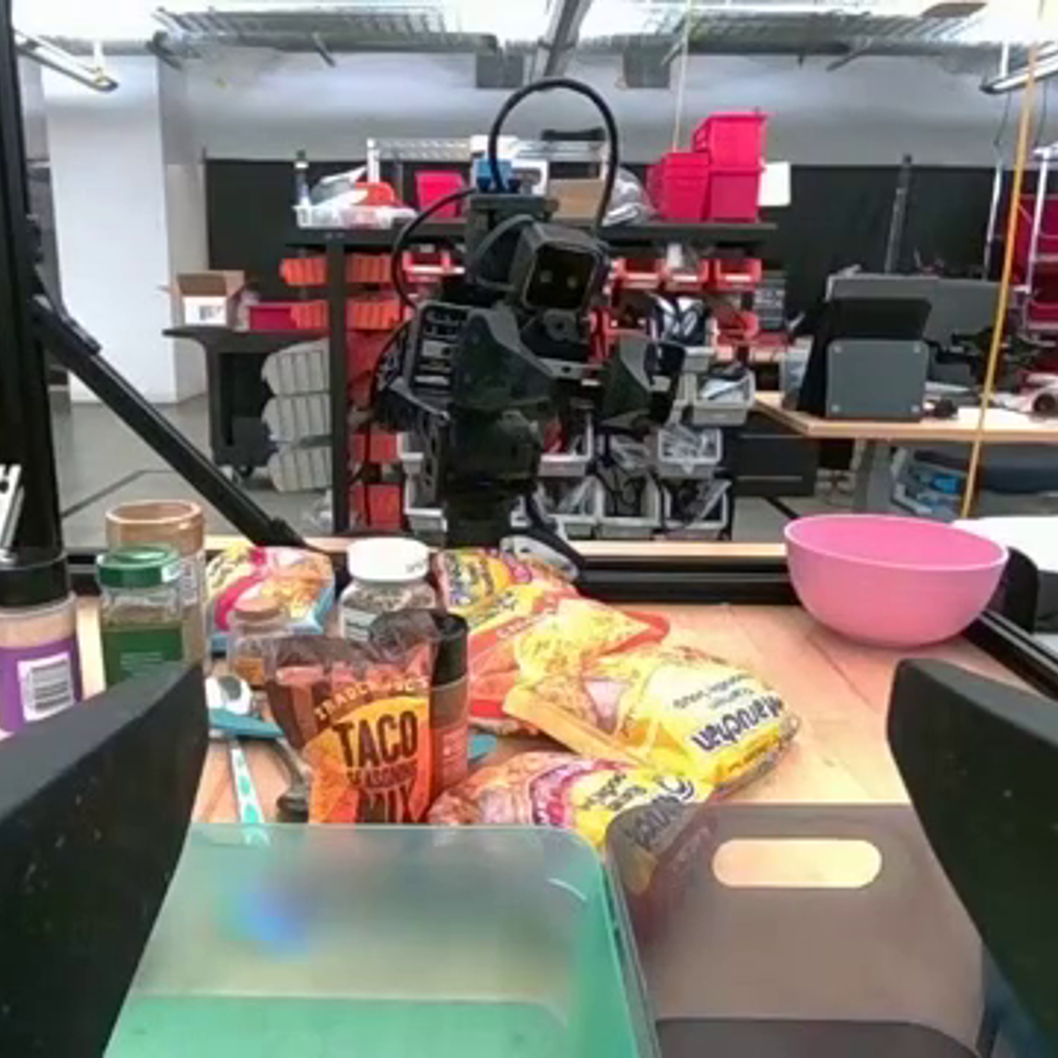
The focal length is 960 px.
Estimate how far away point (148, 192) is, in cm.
541.1
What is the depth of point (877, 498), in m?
2.548
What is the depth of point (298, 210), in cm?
265.5
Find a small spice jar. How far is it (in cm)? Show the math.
Position in the image: (139, 571)
Edge pixels: (100, 619), (184, 605)
Size in pixels = √((184 - 100)² + (619 - 605)²) = 85 px
Actual size ≈ 4.5 cm
Distance from the camera = focal length · actual size / size in pixels = 960 · 4.5 / 85 = 50.8 cm
